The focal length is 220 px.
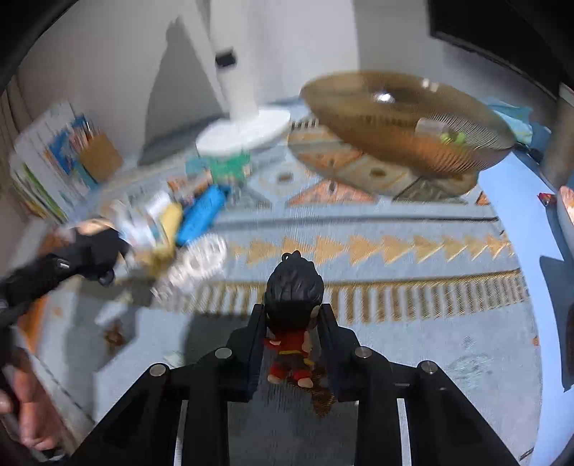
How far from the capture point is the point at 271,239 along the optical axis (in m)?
0.184

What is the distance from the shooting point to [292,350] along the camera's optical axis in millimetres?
109

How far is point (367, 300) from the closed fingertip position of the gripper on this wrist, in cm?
5.3

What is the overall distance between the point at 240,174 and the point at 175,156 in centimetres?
20.8

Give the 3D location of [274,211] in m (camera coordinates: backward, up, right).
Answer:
(-0.202, 0.040, -0.014)

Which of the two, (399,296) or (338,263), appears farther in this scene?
(338,263)

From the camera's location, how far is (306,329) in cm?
11.3

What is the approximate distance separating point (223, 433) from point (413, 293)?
14.0 centimetres

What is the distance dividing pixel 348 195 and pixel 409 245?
2.96 inches

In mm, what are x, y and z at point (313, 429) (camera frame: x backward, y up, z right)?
(-102, -105, 15)

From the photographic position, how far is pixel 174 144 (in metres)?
0.370

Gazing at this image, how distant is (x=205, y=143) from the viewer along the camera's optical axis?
11.50 inches

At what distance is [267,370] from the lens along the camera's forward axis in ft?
0.417

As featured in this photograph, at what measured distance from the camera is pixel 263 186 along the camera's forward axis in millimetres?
226

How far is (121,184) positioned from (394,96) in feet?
1.777

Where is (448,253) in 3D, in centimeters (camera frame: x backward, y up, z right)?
(-14.5, 0.0, 12.8)

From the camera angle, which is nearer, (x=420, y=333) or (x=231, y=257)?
(x=420, y=333)

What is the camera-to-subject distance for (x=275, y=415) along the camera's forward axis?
110 millimetres

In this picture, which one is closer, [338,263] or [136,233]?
[136,233]

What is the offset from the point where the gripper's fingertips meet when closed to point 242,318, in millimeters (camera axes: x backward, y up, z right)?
(-22, -10, -35)

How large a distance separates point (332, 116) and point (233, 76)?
211 mm

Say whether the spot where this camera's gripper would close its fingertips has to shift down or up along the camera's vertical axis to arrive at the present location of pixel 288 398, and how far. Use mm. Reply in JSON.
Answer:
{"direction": "down", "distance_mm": 53}

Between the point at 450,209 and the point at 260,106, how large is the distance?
350 mm

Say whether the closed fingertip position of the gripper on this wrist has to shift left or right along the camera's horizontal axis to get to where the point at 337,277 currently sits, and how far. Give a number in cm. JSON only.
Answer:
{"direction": "right", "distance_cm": 3.3}

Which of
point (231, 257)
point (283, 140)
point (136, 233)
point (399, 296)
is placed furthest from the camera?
point (283, 140)

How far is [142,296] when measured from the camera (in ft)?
0.584

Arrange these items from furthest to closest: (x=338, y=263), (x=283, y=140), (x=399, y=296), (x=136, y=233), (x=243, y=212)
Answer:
(x=283, y=140), (x=243, y=212), (x=338, y=263), (x=399, y=296), (x=136, y=233)
